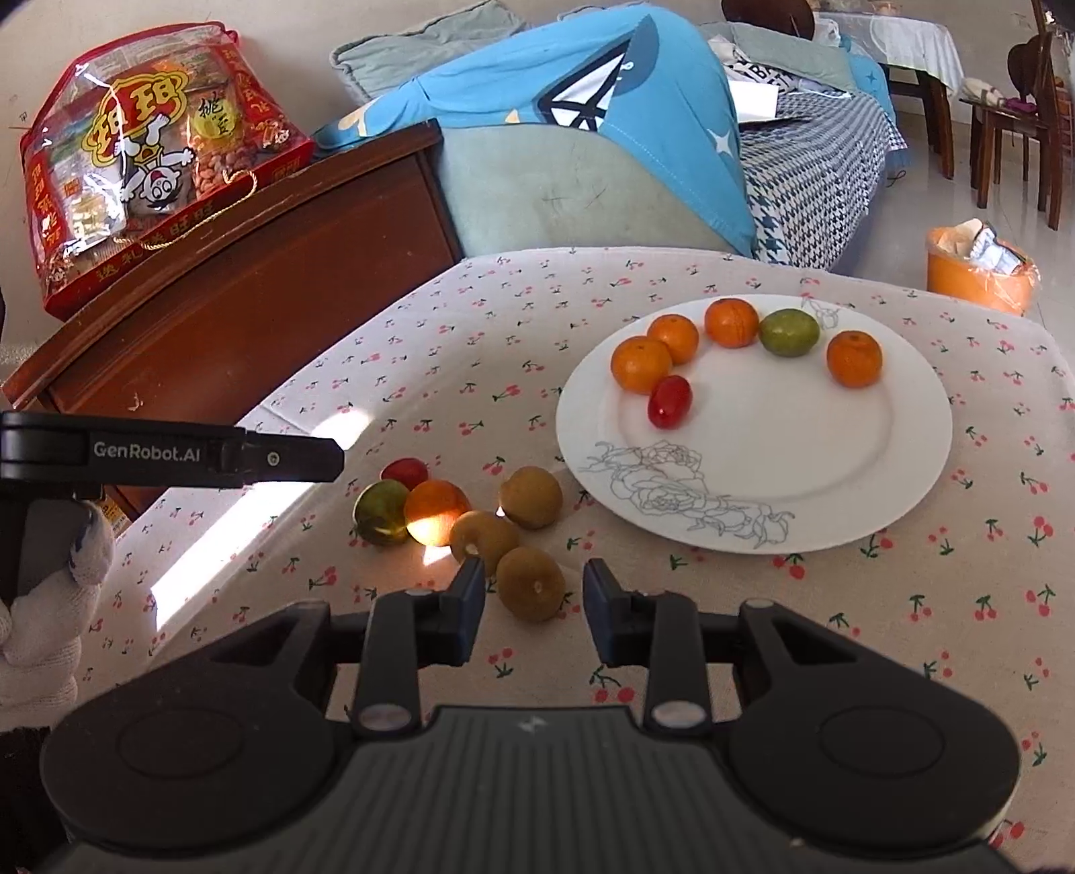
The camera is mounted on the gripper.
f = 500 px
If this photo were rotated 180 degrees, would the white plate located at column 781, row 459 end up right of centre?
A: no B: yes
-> A
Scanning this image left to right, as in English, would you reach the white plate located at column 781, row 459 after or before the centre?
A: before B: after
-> B
